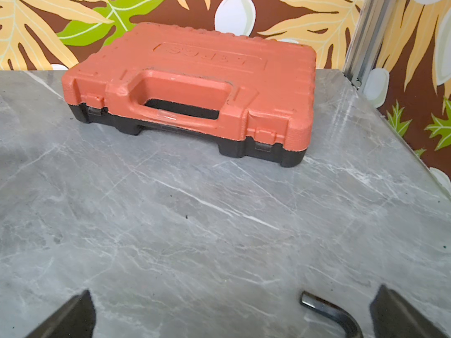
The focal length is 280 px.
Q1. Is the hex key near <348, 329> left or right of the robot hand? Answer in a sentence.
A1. That's right.

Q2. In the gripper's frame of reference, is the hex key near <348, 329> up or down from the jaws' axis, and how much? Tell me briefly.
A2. 8.9 cm down in the wrist view.

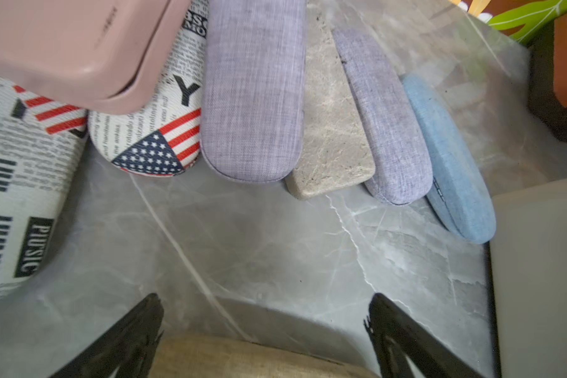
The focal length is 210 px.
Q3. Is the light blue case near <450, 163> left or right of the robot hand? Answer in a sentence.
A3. That's right.

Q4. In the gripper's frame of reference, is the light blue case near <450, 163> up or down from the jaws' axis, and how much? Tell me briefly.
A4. 2.1 cm up in the wrist view.

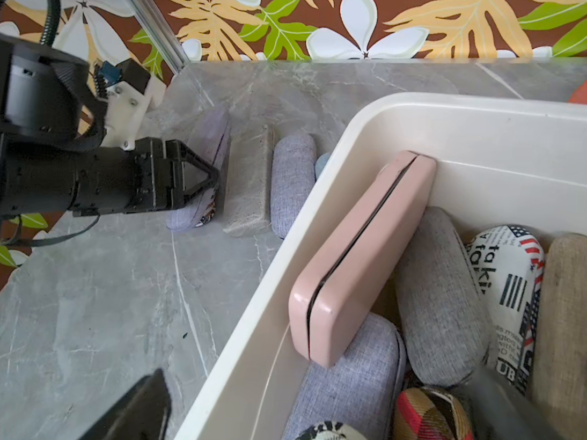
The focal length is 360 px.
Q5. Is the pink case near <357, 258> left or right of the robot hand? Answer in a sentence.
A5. That's right.

